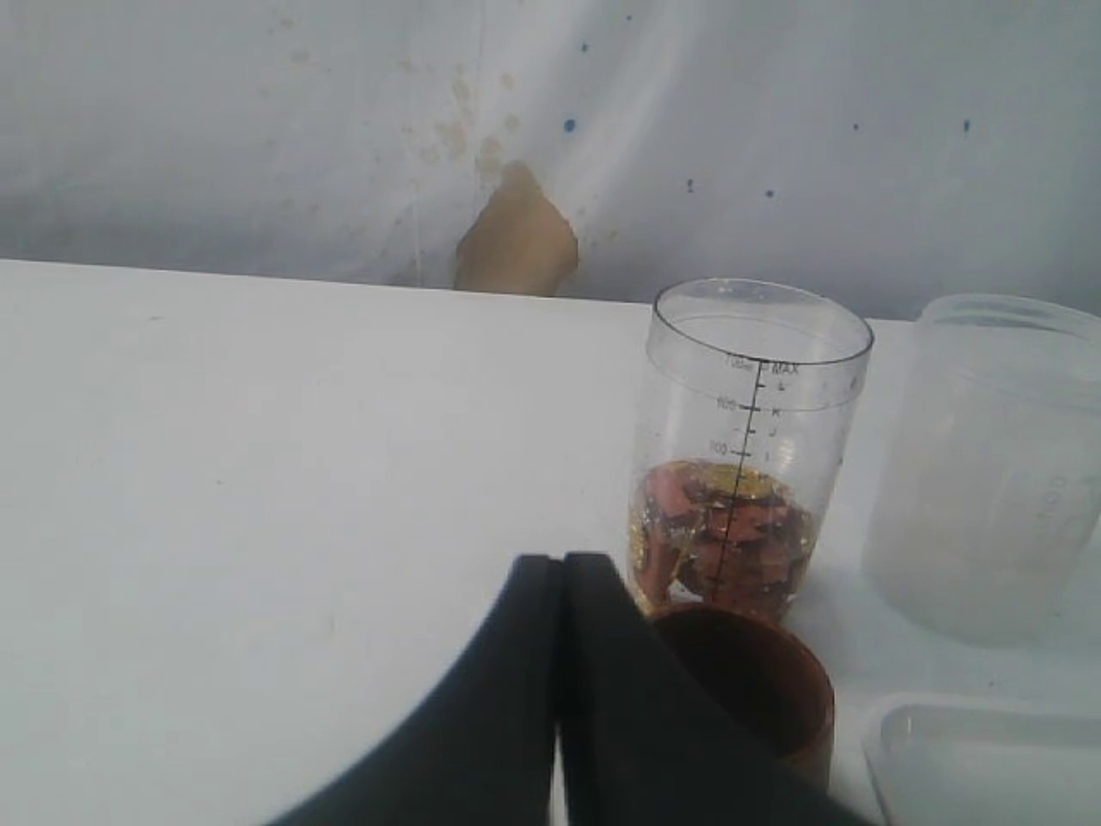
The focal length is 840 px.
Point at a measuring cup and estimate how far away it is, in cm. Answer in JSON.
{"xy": [754, 369], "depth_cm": 29.7}
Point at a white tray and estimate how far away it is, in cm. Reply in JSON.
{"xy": [953, 761], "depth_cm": 33.4}
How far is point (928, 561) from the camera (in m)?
0.39
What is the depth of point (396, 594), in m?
0.40
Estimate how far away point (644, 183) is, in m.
0.74
